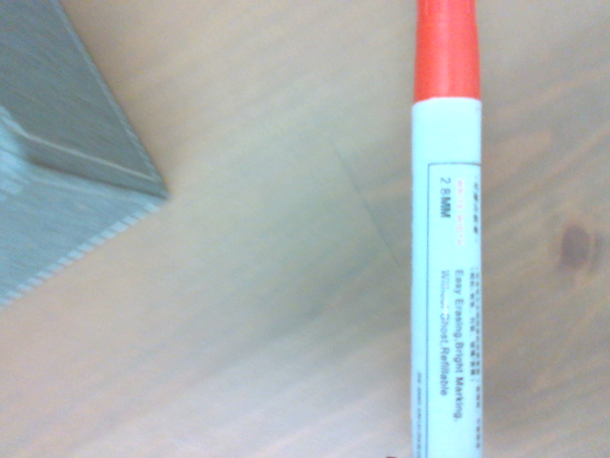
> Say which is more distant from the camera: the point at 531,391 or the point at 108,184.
Looks like the point at 531,391.
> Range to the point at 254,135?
The point at 254,135 sits about 0.197 meters away.
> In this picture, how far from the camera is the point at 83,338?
The depth is 0.208 meters.
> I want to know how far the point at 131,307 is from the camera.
I'd estimate 0.206 meters.
